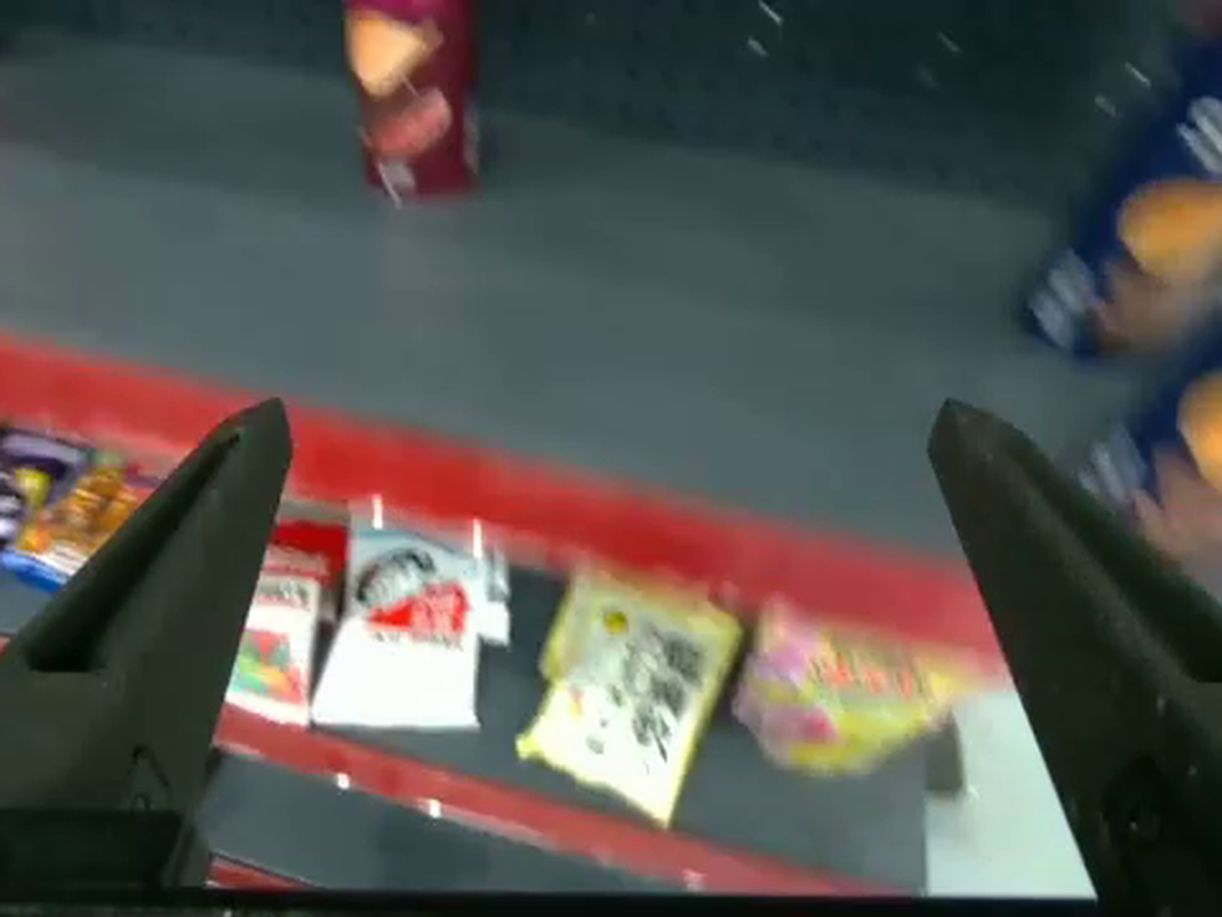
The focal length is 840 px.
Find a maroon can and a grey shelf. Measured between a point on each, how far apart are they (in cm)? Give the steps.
Maroon can: pixel (411, 92), depth: about 42.7 cm
Grey shelf: pixel (752, 281), depth: about 45.3 cm
Offset in the image plane: about 20.1 cm
Depth offset = 45.3 - 42.7 = 2.6 cm
Total distance = sqrt(offset in the image plane^2 + depth offset^2) = sqrt(20.1^2 + 2.6^2) = 20.3 cm
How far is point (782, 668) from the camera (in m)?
0.638
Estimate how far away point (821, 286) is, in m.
0.454
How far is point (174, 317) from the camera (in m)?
0.406
